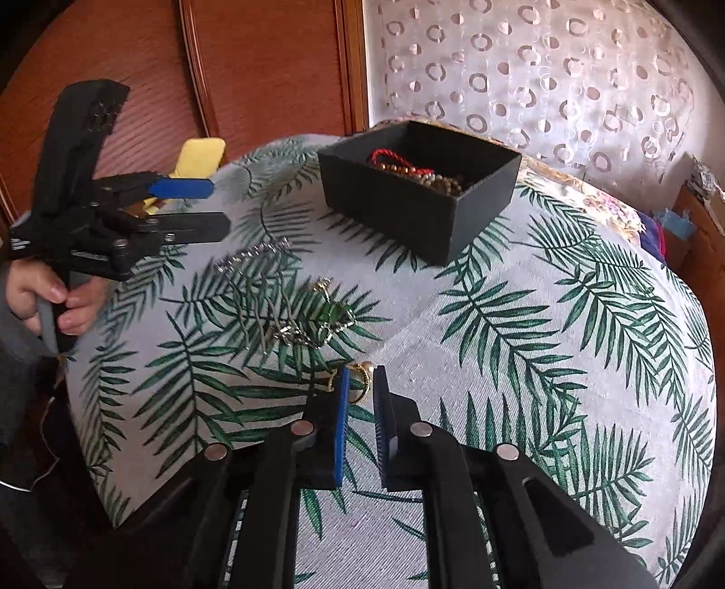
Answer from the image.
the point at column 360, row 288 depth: 18.0 cm
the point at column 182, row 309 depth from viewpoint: 18.3 cm
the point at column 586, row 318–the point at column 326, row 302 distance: 18.2 cm
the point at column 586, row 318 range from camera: 14.9 cm
